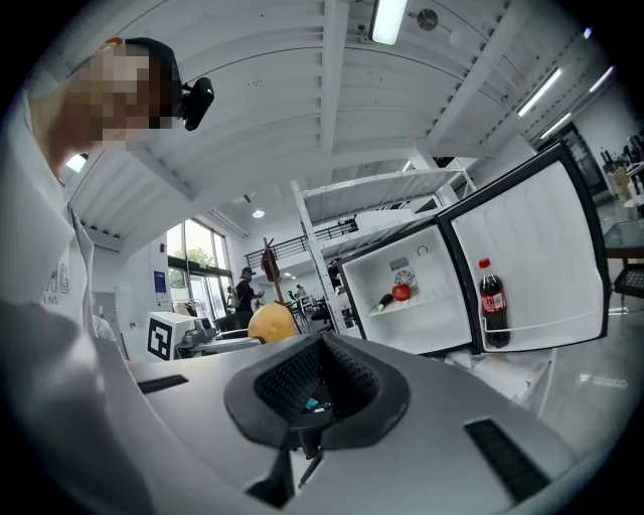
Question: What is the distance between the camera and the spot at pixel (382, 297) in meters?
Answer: about 0.67 metres

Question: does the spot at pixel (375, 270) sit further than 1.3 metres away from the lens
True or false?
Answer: false

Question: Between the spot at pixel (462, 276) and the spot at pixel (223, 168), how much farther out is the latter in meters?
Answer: about 1.20 metres

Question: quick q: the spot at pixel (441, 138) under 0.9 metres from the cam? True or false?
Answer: false

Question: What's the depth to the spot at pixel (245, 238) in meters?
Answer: about 6.65 metres

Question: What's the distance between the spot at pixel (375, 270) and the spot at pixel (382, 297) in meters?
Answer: about 0.14 metres

